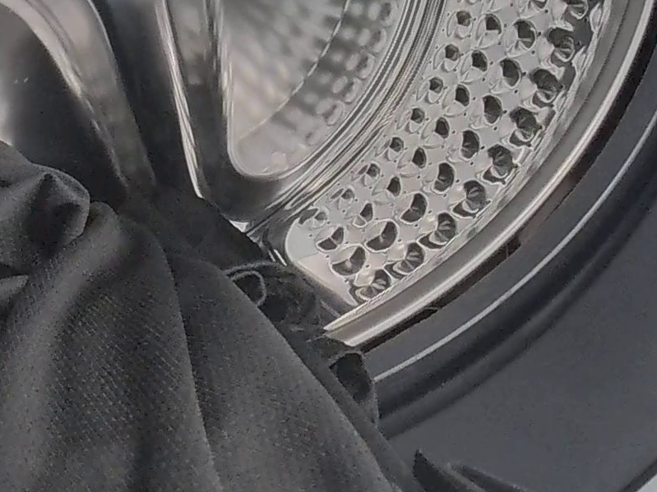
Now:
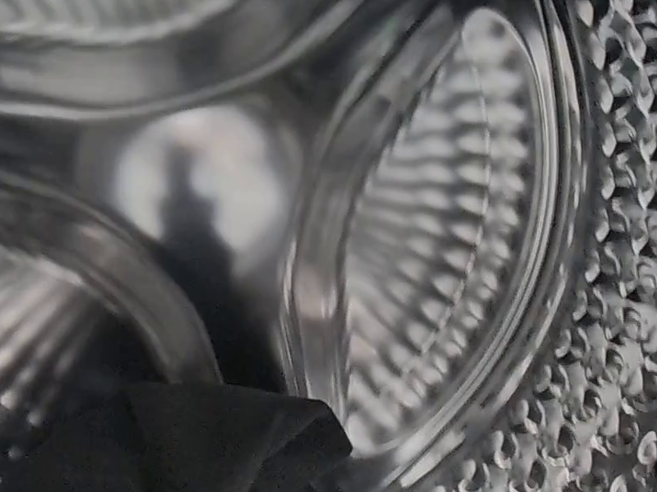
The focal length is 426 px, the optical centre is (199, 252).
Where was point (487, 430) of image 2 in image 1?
[359, 162]
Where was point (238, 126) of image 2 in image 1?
out of view
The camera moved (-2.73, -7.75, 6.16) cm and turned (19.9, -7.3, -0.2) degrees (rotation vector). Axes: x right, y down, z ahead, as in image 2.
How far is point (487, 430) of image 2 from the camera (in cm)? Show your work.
Match in image 1: (359, 162)
Lens distortion: too large to triangulate
Depth by eye ≈ 23.0 cm
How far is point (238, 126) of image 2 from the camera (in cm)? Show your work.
Match in image 1: out of view, so can't triangulate
Depth by eye ≈ 19.2 cm
